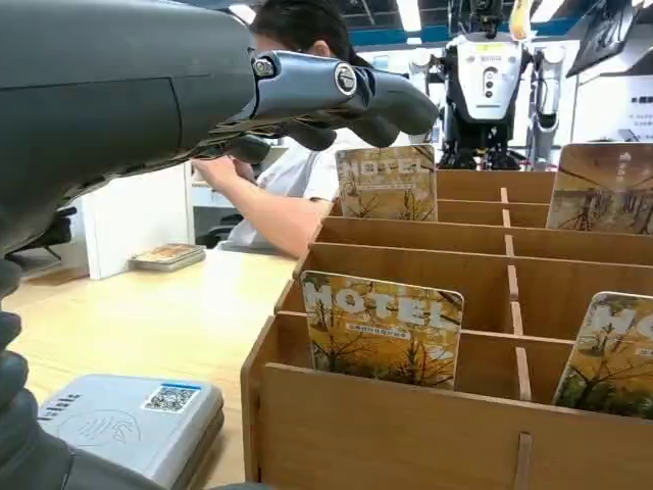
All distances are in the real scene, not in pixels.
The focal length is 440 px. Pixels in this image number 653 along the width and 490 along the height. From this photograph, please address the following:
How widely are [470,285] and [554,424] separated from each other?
7.9cm

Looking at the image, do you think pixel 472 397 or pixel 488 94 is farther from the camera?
pixel 488 94

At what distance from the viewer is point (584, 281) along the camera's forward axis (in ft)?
0.635

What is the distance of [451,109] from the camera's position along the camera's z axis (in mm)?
1748

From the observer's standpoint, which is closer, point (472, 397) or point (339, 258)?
point (472, 397)

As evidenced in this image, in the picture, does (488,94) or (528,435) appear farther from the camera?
(488,94)

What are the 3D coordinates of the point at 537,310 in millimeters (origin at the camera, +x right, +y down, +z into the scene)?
(97, 30, 201)

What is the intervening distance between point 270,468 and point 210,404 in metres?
0.060

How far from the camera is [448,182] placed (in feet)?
0.902

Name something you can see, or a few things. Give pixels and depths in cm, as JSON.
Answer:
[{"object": "grey sensor", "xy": [130, 426], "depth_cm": 19.4}]

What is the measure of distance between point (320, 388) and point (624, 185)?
0.168 metres

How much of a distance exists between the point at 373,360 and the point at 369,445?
0.099 ft

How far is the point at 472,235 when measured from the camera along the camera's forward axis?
0.740 feet

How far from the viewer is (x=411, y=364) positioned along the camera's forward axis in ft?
0.513

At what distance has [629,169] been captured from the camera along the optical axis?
199 millimetres

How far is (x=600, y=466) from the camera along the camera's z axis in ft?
0.446

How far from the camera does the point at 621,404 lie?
0.141 meters

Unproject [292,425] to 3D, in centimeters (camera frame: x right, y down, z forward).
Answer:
(-1.3, 6.9, 16.6)
